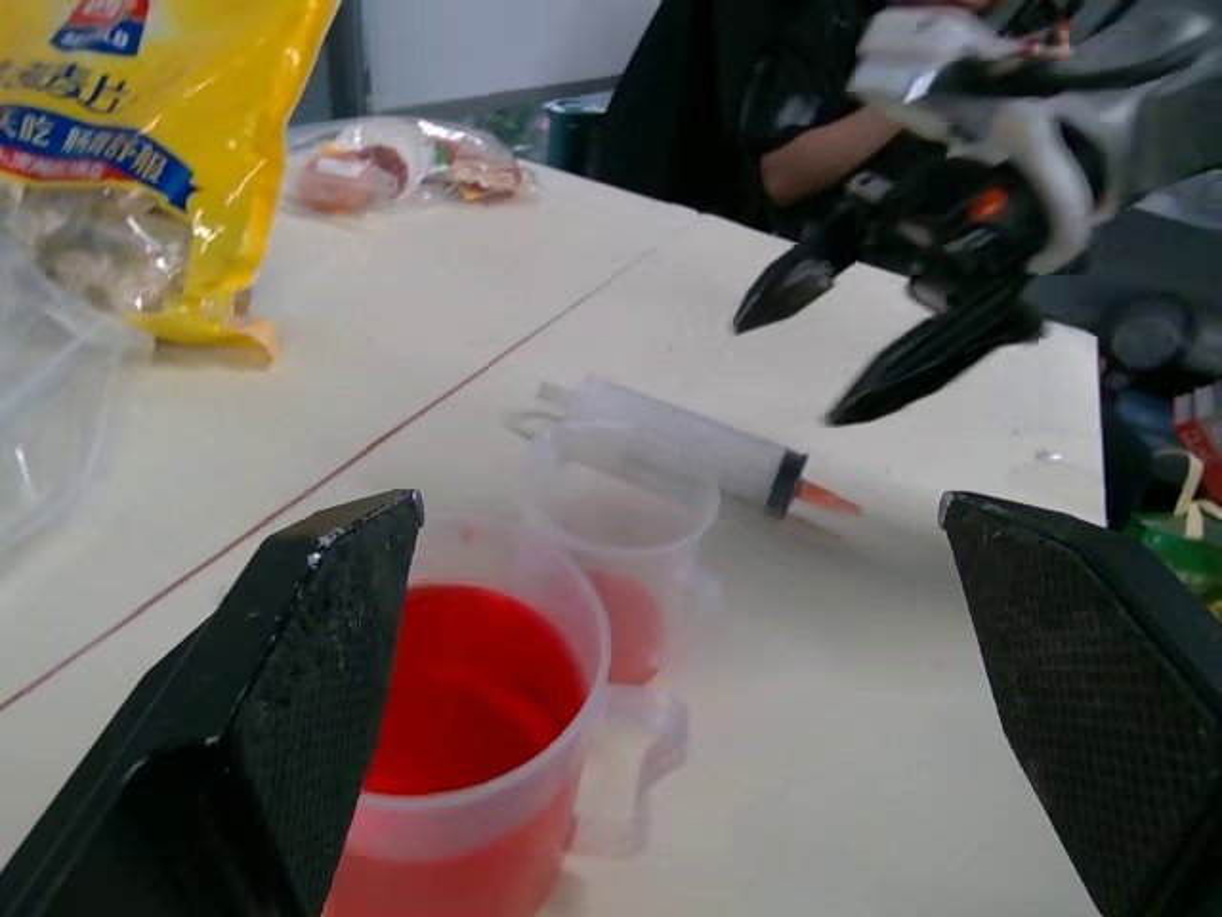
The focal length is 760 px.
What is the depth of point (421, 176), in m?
0.68
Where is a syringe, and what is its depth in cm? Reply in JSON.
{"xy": [757, 472], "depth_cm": 41.8}
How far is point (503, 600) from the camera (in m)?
0.23
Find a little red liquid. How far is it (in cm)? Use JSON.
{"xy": [485, 686], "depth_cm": 23.4}
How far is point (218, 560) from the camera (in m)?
0.33
